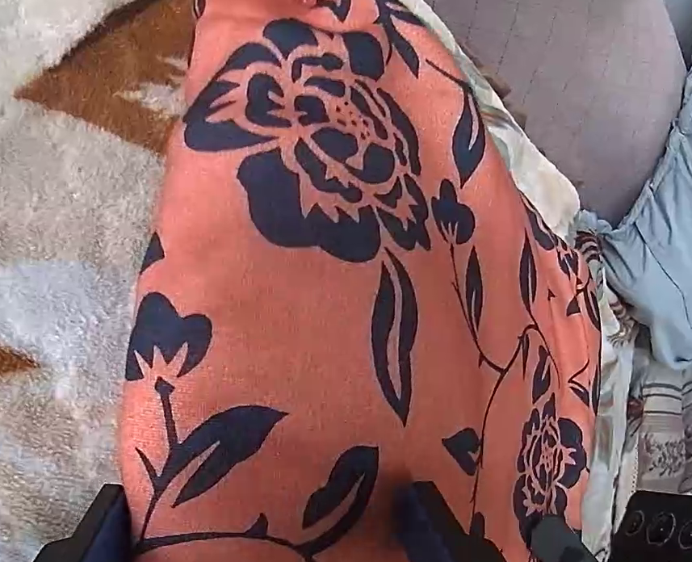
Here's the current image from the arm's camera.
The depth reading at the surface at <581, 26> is 26.8 centimeters.
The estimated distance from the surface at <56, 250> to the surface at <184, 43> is 7.4 centimeters.
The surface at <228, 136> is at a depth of 11.1 centimeters.
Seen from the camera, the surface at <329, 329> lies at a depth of 10.7 centimeters.
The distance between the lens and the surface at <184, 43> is 13.1 centimeters.
